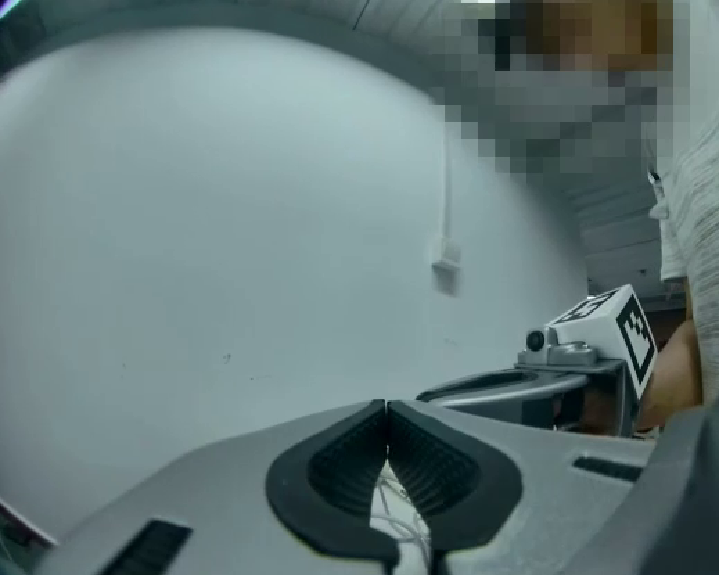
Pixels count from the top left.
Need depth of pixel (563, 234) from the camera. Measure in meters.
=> Roughly 1.195 meters.
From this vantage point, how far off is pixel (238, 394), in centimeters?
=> Pixel (238, 394) sits about 38.2 centimeters away.
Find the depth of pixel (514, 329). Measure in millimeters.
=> 746 millimeters or so.
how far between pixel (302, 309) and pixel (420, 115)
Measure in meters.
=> 0.890 meters or so.
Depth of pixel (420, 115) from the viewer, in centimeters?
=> Maybe 72.0 centimeters.
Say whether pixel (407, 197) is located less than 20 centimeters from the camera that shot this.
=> Nope
